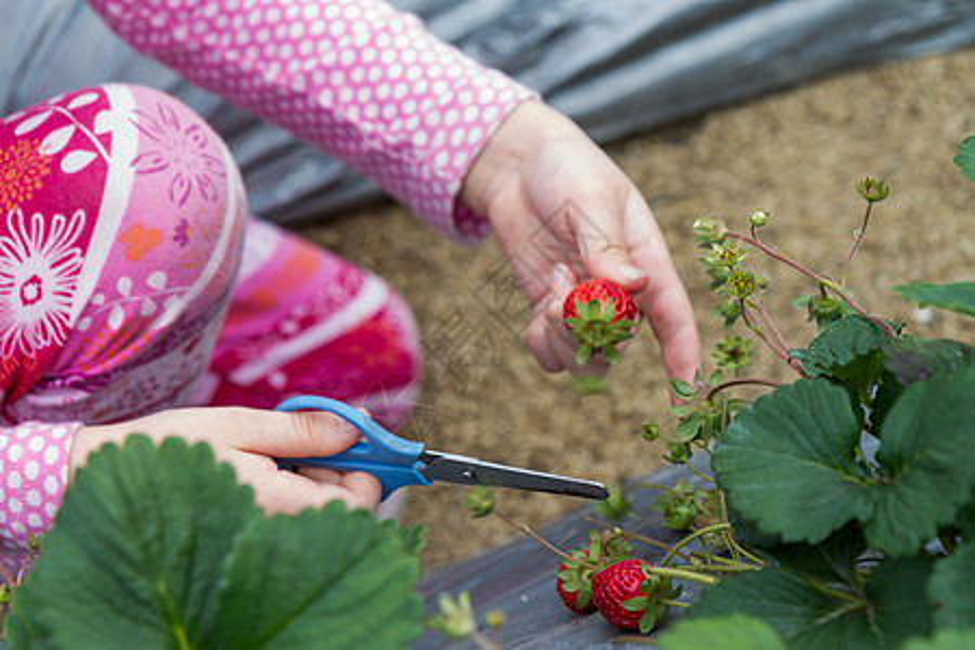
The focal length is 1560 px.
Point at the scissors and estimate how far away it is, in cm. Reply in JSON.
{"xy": [423, 460], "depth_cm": 62.4}
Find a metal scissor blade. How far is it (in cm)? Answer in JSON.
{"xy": [503, 475], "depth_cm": 62.9}
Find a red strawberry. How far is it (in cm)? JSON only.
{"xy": [631, 594], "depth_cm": 55.6}
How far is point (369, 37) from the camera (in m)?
0.91
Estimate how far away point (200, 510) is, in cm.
44.3
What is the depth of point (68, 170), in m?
0.78
